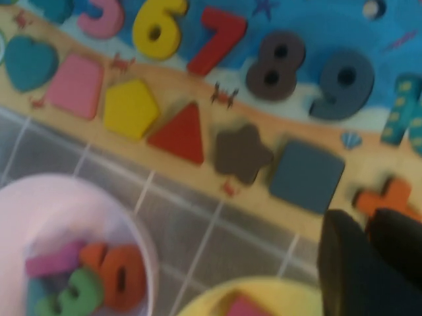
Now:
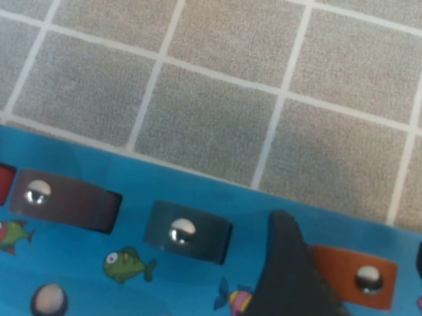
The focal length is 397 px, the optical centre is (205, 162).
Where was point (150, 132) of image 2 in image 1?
out of view
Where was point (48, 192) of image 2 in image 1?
out of view
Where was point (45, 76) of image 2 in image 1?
out of view
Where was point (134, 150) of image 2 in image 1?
out of view
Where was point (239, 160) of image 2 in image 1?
out of view
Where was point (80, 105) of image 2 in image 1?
out of view
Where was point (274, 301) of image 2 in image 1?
on the gripper
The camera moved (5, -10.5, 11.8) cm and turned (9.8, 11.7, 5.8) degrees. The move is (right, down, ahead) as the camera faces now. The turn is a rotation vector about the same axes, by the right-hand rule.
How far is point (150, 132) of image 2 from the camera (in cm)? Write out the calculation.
Match in image 1: out of view, so can't triangulate
Depth by eye ≈ 15.2 cm
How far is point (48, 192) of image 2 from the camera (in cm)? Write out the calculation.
Match in image 1: out of view, so can't triangulate
Depth by eye ≈ 10.4 cm
